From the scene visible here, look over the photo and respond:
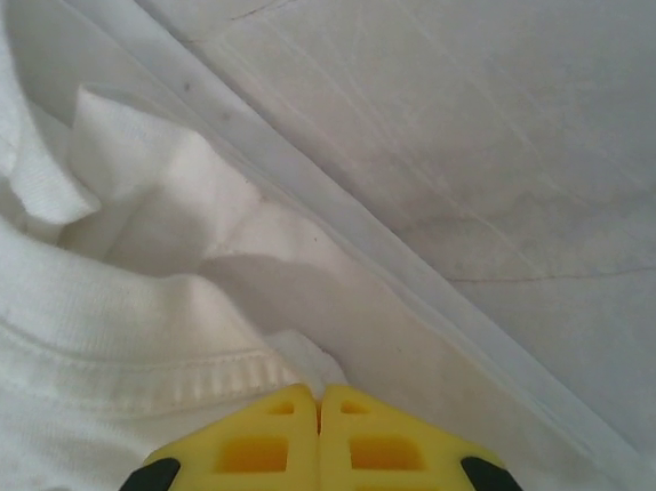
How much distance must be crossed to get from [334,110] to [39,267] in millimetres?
70

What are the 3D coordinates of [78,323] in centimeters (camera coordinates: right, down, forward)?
(-5.0, 1.6, 8.7)

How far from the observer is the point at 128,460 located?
0.09 metres

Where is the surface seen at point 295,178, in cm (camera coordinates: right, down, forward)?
(-0.8, -1.6, 10.5)

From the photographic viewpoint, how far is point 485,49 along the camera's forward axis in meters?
0.10

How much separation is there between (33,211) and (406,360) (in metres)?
0.09

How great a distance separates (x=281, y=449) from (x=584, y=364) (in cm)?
7.1

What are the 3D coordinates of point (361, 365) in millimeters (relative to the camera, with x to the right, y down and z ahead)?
(8, 28, 105)

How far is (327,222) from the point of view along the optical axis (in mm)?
104

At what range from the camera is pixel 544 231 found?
9.9 cm

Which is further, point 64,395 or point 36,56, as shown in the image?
point 36,56

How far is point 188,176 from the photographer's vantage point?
100 mm

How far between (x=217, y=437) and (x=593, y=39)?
0.344 feet

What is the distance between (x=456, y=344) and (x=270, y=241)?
4.8cm

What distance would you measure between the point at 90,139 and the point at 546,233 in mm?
101

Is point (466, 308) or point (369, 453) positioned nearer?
point (369, 453)

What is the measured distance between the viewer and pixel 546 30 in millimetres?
94

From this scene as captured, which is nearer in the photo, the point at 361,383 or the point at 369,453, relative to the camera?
the point at 369,453

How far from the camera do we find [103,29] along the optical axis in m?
0.11

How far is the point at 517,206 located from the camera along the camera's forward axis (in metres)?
0.10

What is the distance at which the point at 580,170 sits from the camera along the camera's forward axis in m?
0.10
